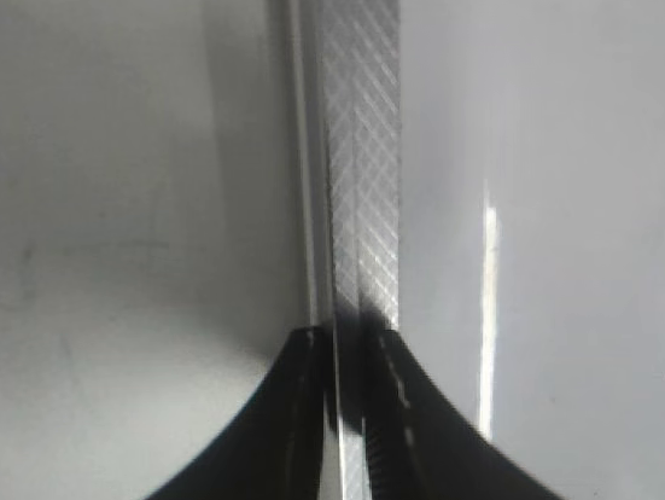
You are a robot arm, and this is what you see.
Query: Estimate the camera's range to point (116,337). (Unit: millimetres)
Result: About 117 mm from the camera.
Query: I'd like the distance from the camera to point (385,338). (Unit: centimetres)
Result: Point (385,338) sits about 11.3 cm away.
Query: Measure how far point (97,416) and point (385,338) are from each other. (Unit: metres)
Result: Roughly 0.061 m in a straight line.
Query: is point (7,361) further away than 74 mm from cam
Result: yes
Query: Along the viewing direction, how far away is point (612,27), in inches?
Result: I'd estimate 4.9 in.
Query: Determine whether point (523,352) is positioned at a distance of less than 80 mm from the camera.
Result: no
